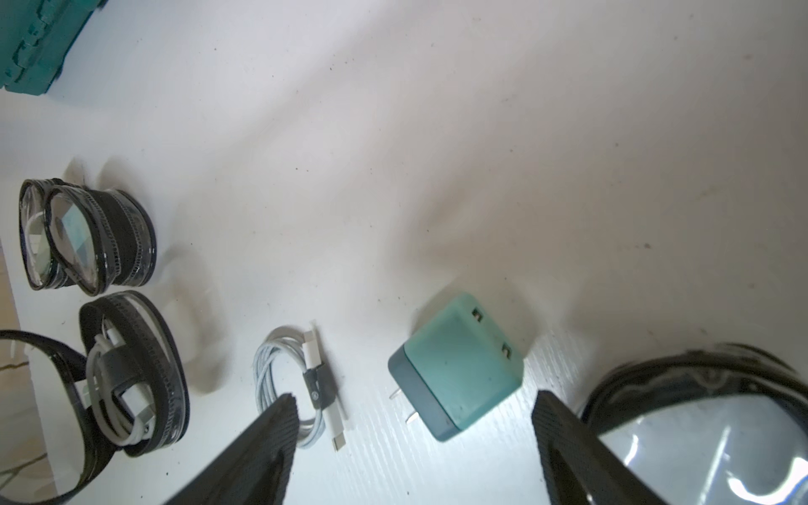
Question: In order to align with the loose plug at x=456, y=365, should the arm translate left or right?
Answer: right

Question: What depth does the camera see the loose plug at x=456, y=365 at, in centimetres? Round it.
Answer: approximately 12 centimeters

